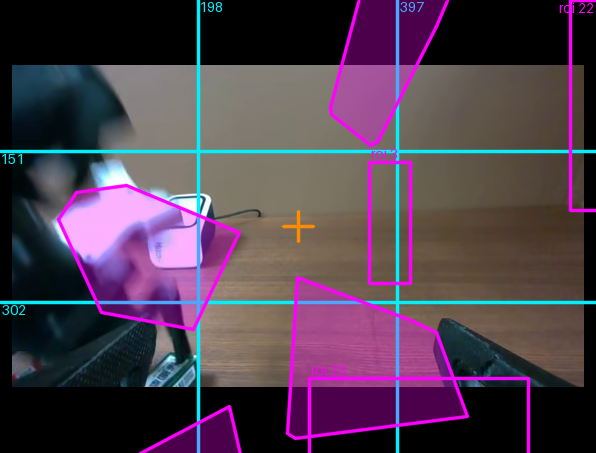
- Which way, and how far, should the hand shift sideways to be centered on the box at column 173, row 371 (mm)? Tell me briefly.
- It comes to 109 millimetres to the left.
